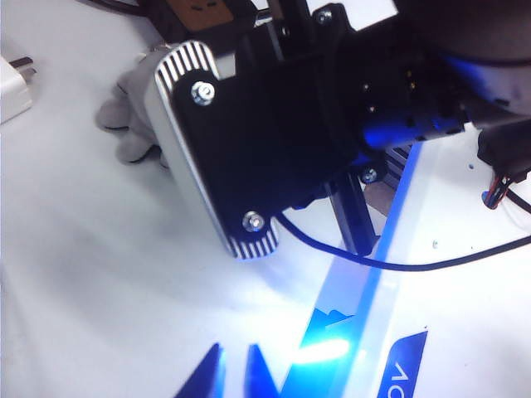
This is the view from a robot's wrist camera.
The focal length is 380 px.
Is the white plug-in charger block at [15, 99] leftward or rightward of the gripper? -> left
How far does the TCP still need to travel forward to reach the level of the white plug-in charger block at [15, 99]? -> around 16.5 cm
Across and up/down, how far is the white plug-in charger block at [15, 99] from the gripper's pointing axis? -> 14.9 cm to the left and 2.2 cm up
